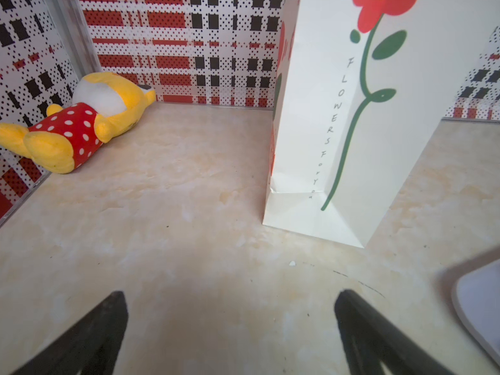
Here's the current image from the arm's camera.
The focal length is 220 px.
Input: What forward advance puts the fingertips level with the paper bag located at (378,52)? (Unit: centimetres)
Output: 9.6 centimetres
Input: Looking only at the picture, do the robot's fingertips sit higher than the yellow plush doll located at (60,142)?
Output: no
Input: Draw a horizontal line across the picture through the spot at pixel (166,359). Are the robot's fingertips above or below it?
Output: above
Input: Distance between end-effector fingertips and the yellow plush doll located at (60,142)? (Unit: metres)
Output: 0.271 metres
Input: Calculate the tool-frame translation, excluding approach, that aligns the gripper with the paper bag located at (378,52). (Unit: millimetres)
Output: right by 96 millimetres; up by 95 millimetres
